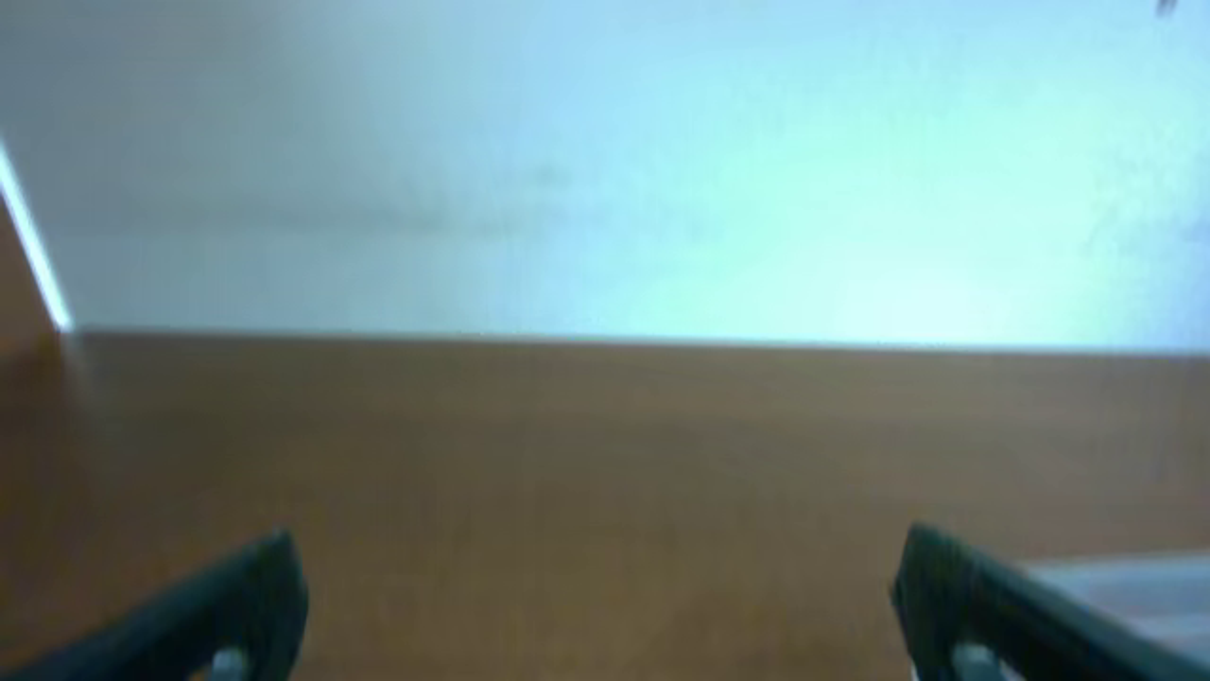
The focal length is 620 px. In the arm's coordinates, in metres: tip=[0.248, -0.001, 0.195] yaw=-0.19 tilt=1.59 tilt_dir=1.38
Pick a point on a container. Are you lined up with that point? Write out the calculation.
Container: pixel (1135, 579)
Where the gripper would land, going straight down: below the image
Error right in the image ≈ 0.219 m
Error up in the image ≈ 0.111 m
Image right, in the arm's axes = (cos(yaw), sin(yaw)) = (cos(-0.19), sin(-0.19)) = (0.982, -0.189)
Image up, in the arm's axes = (-sin(yaw), cos(yaw)) = (0.189, 0.982)
Move = error right × image right + error up × image up = 0.219 × (0.982, -0.189) + 0.111 × (0.189, 0.982) = (0.236, 0.068) m
Target = tip + move = (0.248, -0.001) + (0.236, 0.068) = (0.484, 0.067) m
Distance to move = √(0.236² + 0.068²) = 0.246 m
Lined up (within 0.02 m)? 0.246 ≥ 0.02, so no
